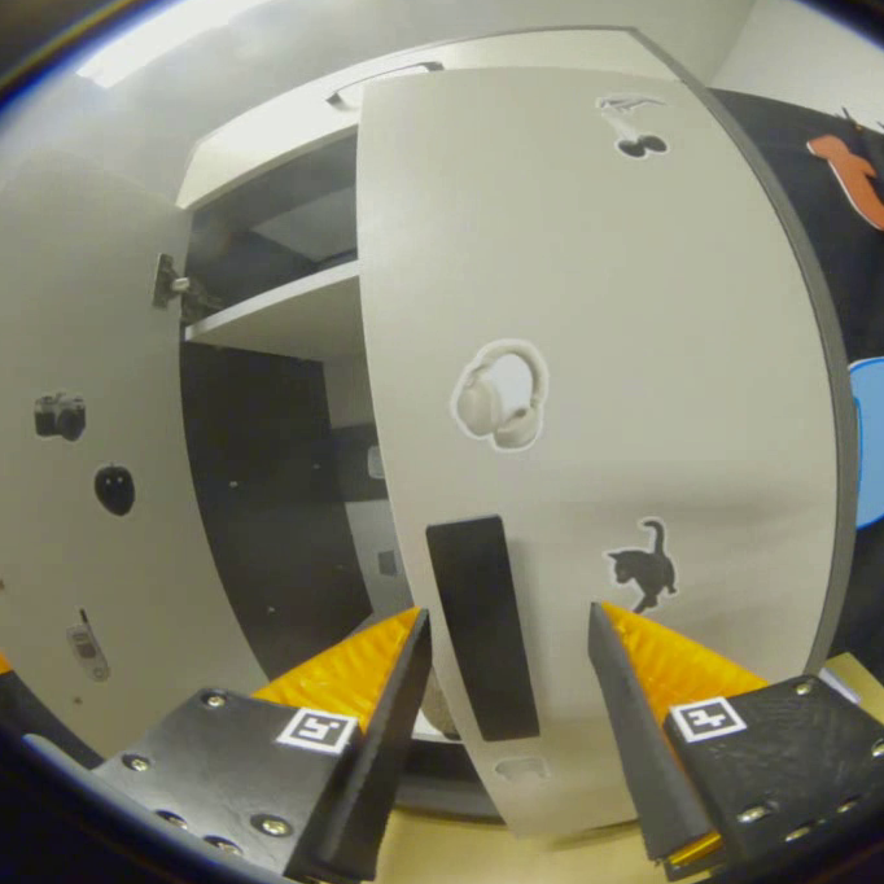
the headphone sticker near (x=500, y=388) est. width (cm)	4.3
